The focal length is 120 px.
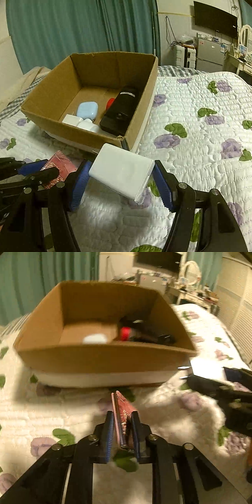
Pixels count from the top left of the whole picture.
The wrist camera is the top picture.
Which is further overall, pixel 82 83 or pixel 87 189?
pixel 82 83

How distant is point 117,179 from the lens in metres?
0.095

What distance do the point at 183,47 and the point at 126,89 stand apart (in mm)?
1426

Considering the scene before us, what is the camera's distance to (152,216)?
11.9cm

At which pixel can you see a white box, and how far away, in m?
[122, 170], 0.099 m

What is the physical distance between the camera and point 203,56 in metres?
1.089

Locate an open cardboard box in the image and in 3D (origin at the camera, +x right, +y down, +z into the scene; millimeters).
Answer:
[87,136], at (-43, 11, 127)

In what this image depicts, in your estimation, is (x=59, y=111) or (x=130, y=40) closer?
(x=59, y=111)

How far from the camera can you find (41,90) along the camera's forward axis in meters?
0.203

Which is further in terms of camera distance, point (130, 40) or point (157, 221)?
point (130, 40)

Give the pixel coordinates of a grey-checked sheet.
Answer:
(3,116)

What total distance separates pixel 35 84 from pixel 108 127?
23.80 inches

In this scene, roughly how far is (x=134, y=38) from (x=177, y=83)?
190.3 cm

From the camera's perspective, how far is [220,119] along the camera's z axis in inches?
7.48

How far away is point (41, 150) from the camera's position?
222 millimetres

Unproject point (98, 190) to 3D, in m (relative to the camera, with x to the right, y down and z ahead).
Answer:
(-0.043, 0.102, 0.165)

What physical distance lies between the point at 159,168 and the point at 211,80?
304 mm

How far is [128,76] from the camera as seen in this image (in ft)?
0.848

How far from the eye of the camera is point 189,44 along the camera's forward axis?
3.570ft

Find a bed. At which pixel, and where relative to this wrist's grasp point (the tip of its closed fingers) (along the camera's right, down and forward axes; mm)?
(209,136), offset (146, -26, 40)

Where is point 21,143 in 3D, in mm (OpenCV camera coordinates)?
(-274, 44, 223)
